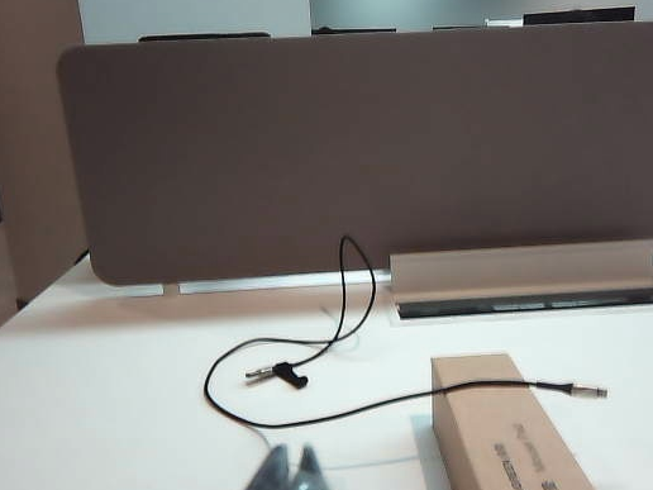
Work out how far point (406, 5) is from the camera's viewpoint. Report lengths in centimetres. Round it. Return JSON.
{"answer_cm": 447}

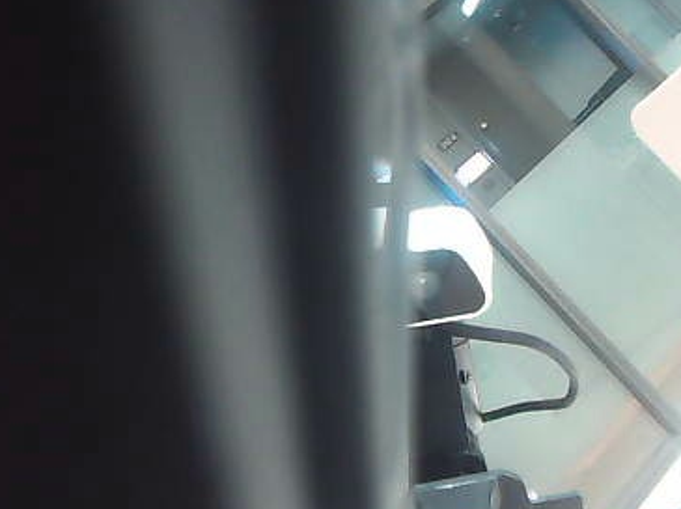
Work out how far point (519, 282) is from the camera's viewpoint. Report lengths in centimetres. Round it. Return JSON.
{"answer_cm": 311}

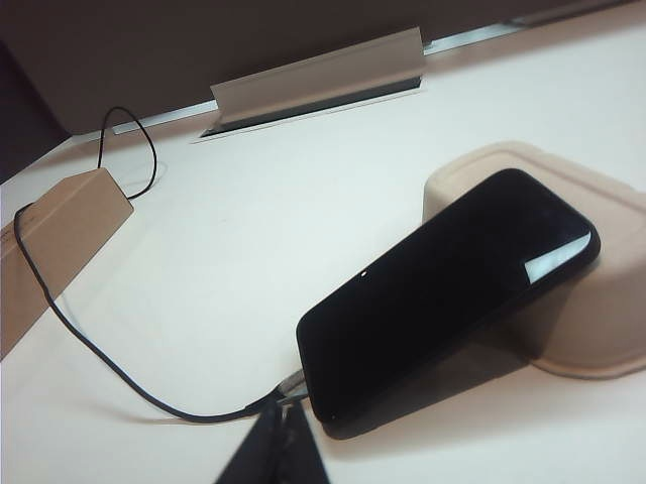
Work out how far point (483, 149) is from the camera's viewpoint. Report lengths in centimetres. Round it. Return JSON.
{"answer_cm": 33}

